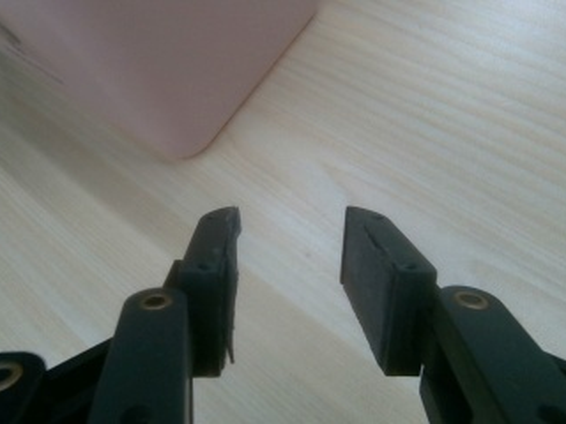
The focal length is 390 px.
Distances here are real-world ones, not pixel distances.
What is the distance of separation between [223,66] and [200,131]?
3.6cm

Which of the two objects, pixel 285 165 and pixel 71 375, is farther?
pixel 285 165

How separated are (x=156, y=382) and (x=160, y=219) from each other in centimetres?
16.6

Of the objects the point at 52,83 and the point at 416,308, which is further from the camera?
the point at 52,83

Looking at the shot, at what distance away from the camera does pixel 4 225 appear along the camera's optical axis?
21.8 cm

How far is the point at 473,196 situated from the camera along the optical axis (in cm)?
19.5

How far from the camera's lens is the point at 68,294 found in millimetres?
199

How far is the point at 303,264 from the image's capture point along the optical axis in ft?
0.63

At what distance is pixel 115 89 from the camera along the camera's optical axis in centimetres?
15.9

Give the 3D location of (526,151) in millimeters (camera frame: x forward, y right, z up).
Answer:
(200, 121, 31)

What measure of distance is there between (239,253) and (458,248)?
0.10 meters

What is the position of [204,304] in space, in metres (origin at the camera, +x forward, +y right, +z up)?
(0.074, -0.015, -0.018)

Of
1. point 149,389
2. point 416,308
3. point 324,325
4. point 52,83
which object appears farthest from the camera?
point 52,83

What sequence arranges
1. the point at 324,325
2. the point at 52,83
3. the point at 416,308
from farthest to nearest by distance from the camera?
the point at 52,83 → the point at 324,325 → the point at 416,308

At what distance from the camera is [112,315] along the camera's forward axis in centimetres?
19.2

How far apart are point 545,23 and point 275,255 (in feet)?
0.66

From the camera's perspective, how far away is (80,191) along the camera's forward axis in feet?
0.72

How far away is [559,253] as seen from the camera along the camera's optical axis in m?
0.18

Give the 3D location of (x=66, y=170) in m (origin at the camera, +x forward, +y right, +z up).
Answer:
(0.226, -0.133, 0.026)

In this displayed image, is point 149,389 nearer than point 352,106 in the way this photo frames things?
Yes

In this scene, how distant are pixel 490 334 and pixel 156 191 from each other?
0.19m

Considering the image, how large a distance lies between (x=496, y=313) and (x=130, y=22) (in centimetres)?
14.0

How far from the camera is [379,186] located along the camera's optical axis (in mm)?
201
